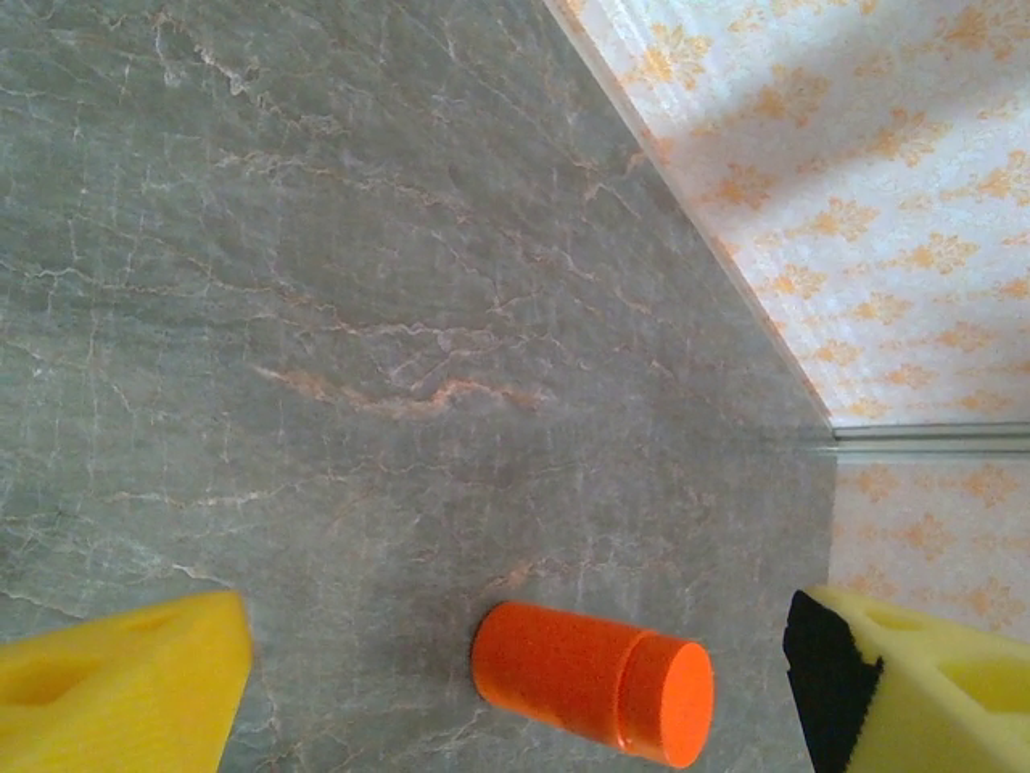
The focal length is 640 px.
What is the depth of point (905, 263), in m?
0.59
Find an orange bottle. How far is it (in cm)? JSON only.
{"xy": [631, 688], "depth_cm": 26.4}
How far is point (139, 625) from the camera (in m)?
0.08
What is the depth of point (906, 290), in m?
0.62
